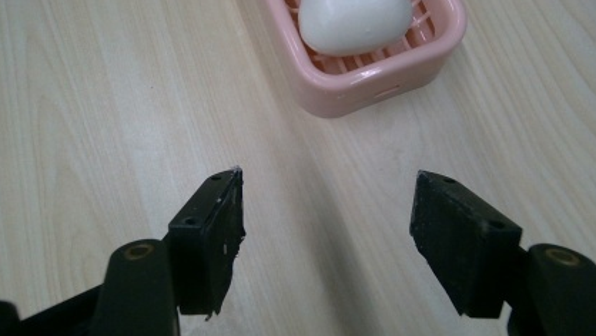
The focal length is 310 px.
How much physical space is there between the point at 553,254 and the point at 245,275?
126 millimetres

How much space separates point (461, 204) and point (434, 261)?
0.068 ft

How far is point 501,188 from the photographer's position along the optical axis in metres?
0.160

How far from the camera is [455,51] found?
0.569ft

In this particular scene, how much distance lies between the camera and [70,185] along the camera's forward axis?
0.545 feet

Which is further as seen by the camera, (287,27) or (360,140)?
(360,140)

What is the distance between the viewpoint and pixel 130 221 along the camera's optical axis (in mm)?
162

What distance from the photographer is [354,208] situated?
16.0cm

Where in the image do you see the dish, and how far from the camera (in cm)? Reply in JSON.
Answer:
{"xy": [395, 67], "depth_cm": 13.9}

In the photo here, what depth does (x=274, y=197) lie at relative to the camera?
162mm

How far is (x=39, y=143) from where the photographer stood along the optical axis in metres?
0.171

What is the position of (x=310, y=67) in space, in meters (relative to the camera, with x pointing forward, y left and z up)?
(0.139, -0.005, 0.045)

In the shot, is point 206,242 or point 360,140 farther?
point 360,140

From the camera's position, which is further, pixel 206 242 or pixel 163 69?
pixel 163 69

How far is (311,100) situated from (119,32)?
4.90 inches

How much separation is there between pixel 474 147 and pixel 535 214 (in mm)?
45

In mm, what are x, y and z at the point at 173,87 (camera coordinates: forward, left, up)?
(174, 70, 45)

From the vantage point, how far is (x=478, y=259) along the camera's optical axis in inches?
2.71
